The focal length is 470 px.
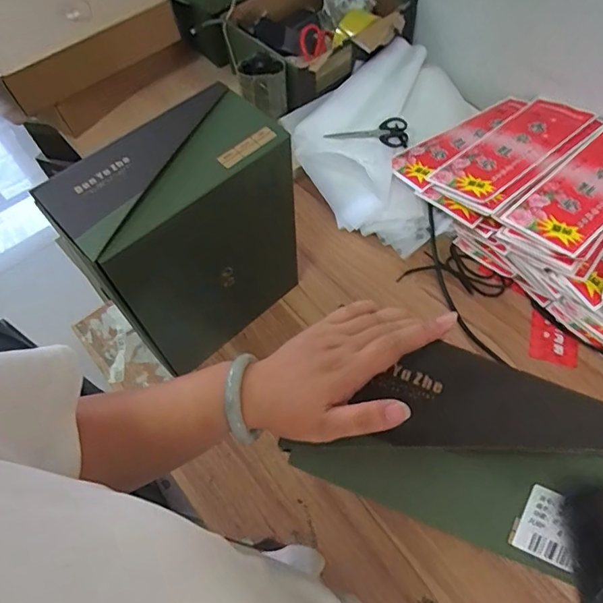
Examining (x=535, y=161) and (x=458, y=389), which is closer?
(x=458, y=389)

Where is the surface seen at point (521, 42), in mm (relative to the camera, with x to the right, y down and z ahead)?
(484, -572, 1044)

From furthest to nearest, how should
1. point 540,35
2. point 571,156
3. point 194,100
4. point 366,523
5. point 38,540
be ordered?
point 540,35, point 571,156, point 366,523, point 194,100, point 38,540

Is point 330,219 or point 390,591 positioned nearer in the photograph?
point 390,591

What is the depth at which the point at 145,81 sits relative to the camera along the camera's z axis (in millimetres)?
1077

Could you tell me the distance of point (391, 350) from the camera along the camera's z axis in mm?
322

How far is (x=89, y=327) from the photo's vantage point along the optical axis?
2.577 feet

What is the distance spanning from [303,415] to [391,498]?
0.308 ft

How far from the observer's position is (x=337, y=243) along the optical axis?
85.0cm

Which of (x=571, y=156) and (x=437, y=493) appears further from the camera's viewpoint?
(x=571, y=156)

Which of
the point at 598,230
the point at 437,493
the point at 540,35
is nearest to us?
the point at 437,493

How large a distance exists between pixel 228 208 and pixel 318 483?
0.381 metres

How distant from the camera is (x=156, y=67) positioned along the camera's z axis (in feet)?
3.460

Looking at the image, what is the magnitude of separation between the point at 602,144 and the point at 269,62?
59.1 cm

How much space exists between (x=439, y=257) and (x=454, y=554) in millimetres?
452

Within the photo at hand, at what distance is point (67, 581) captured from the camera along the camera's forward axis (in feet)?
0.624

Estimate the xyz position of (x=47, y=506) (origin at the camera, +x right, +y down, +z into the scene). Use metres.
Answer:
(-0.117, 0.095, 0.219)

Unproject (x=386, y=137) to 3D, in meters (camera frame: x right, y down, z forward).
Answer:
(0.160, -0.311, 0.896)

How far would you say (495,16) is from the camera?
1.018m

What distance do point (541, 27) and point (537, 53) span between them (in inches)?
1.99

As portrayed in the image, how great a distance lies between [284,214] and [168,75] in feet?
2.227

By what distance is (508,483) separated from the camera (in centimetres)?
32.7

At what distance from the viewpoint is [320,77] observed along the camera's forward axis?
91.9cm
